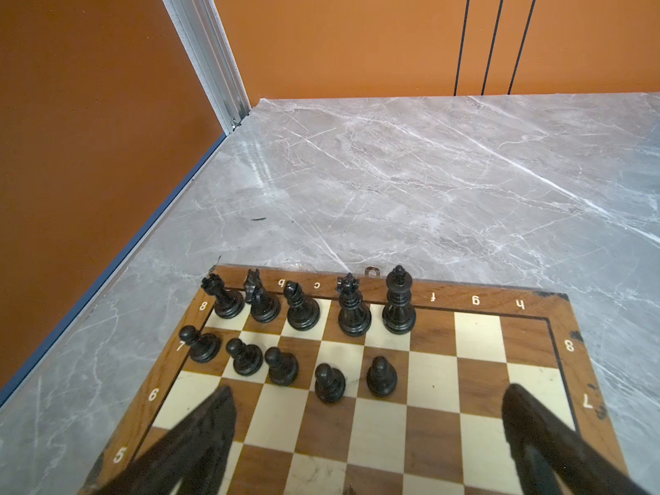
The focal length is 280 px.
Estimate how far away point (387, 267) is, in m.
0.212
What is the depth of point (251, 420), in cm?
14.5
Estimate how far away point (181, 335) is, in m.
0.159
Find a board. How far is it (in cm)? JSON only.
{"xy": [422, 440], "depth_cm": 13.4}
